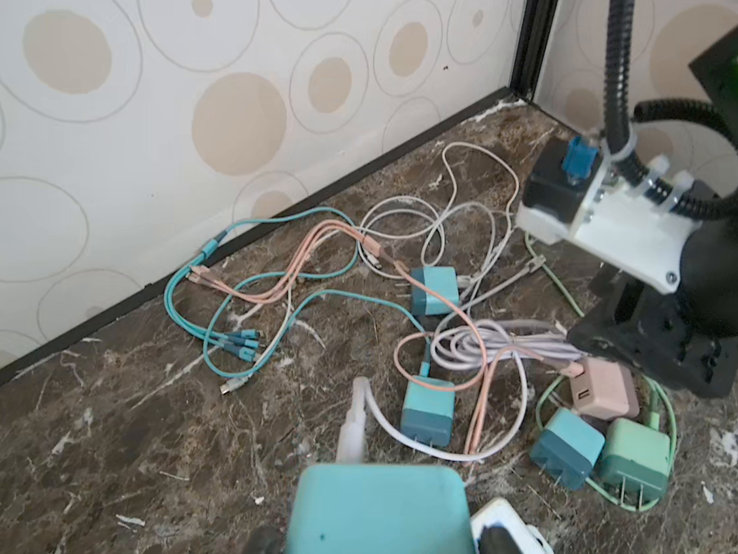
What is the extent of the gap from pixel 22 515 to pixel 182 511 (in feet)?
0.44

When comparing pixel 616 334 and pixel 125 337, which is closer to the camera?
pixel 616 334

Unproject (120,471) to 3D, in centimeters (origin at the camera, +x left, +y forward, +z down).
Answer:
(21.1, 36.9, 15.6)

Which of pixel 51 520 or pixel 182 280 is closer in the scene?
pixel 51 520

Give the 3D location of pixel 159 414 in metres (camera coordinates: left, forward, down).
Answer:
(0.190, 0.397, 0.118)

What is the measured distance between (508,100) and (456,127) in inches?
3.78

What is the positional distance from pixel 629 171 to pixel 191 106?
15.16 inches

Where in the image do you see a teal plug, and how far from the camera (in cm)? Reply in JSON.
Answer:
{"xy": [370, 501], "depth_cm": 9.4}

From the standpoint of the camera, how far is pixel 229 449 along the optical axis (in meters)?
0.37

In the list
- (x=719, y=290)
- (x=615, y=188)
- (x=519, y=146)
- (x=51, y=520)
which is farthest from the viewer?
(x=519, y=146)

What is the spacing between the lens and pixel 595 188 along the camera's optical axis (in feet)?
0.74

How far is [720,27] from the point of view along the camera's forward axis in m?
0.47

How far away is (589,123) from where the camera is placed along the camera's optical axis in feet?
2.11

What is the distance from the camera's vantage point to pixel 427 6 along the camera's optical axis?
52.5cm

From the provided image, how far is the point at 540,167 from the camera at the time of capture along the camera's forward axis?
24.3 cm

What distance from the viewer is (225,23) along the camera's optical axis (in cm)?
41.0

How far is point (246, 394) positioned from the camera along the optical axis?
0.40 metres

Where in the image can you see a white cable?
[357,413]

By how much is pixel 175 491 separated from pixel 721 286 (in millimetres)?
396
